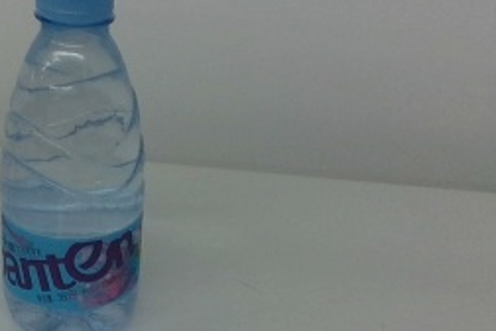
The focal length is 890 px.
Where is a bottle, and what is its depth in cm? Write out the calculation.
Position in the image: (71, 158)
Endpoints: (2, 157), (142, 157)
Size in the image = 142 - 2 = 140 px
True size: about 5.9 cm
Distance from the camera = focal length * true size / size in the image = 890 * 5.9 / 140 = 37.5 cm
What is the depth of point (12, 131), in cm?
36.6
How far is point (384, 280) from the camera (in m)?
0.481
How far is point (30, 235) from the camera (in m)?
0.377
